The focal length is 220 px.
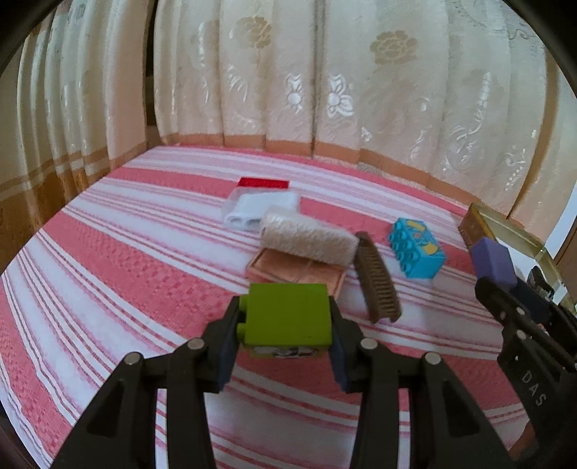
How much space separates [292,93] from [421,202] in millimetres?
304

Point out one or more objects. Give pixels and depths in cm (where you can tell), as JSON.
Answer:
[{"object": "striped bedspread", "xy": [108, 270], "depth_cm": 17.1}, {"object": "blue toy block", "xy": [416, 253], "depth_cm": 18.5}, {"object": "white roller", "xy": [308, 240], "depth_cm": 17.1}, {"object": "white case", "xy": [259, 209]}, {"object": "red flat box", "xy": [265, 182], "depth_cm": 27.4}, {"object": "brown brush", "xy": [377, 277], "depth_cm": 18.0}]

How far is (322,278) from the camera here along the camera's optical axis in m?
0.169

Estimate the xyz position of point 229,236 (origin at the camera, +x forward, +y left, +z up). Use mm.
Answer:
(222, 54, 11)

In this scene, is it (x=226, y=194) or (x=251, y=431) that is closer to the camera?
(x=251, y=431)

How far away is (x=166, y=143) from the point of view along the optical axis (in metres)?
0.461

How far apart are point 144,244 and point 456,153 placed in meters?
0.537

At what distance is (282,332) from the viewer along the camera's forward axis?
0.303ft

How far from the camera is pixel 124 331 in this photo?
0.131 m

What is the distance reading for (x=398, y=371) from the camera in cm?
6.4

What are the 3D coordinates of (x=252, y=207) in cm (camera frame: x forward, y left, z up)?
(22.3, 3.0, 4.1)

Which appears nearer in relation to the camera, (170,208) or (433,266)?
(433,266)

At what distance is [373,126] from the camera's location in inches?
13.95

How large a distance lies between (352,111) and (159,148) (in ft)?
1.454

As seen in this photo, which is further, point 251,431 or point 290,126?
point 290,126

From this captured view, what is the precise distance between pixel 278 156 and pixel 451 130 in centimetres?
35.9

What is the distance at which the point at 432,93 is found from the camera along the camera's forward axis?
0.801ft

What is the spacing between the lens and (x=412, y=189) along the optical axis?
369mm
